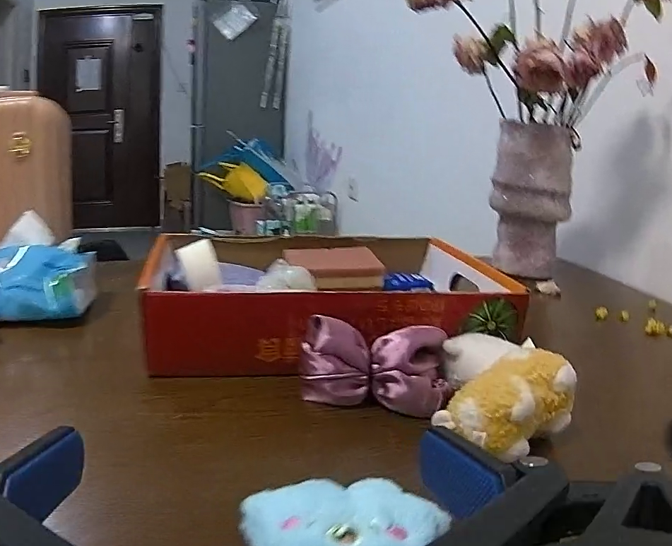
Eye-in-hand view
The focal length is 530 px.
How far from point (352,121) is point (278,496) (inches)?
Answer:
78.9 inches.
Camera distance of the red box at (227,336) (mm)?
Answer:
388 millimetres.
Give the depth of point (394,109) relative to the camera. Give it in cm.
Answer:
172.3 centimetres.
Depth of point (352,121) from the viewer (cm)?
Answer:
209.0 centimetres.
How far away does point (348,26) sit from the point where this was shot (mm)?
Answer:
2073 millimetres.
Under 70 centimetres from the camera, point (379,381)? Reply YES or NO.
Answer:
YES.
